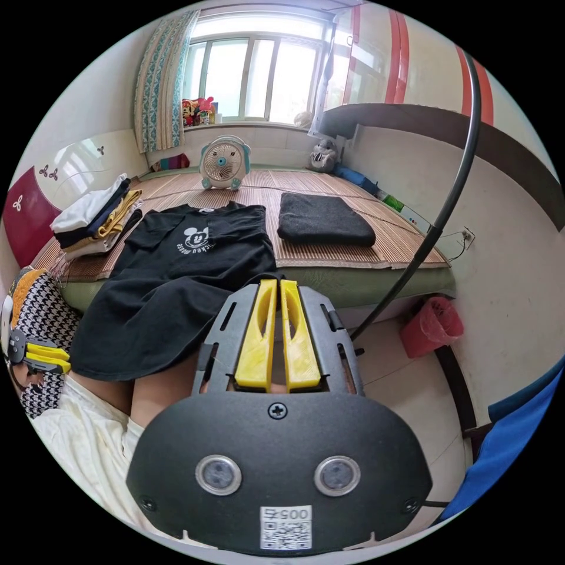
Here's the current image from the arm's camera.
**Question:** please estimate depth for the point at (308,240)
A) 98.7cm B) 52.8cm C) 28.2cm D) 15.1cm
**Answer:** B

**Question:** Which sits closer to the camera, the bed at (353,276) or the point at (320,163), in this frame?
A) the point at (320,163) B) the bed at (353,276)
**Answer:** B

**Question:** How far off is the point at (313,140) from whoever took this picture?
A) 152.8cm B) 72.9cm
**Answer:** A

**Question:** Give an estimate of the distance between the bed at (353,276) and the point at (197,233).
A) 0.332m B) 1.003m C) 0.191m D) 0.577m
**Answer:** D

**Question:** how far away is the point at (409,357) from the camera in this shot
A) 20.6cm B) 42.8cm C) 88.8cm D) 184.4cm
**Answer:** C

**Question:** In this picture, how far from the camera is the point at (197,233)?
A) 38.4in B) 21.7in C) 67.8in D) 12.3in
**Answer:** B

